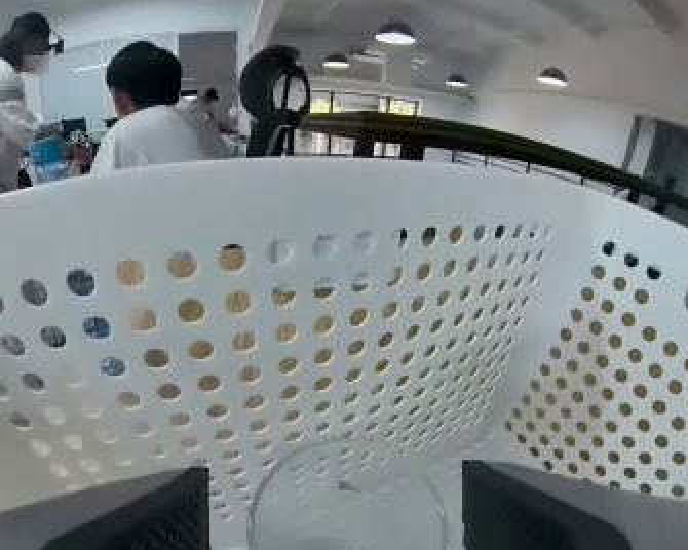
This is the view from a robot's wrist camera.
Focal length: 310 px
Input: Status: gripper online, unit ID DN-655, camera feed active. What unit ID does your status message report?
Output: The reported unit ID is DN-655.
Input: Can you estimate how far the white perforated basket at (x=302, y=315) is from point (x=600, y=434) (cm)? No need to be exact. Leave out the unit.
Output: 22
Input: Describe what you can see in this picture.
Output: A gripper reaches into a white basket with round holes, with a clear round-rimmed object between its fingers and people in a bright room beyond.
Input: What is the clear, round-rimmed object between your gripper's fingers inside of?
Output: It is inside the white basket with holes in its sides.
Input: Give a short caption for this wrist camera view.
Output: Gripper inside a white perforated basket
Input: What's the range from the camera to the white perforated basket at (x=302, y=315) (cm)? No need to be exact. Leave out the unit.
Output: 12
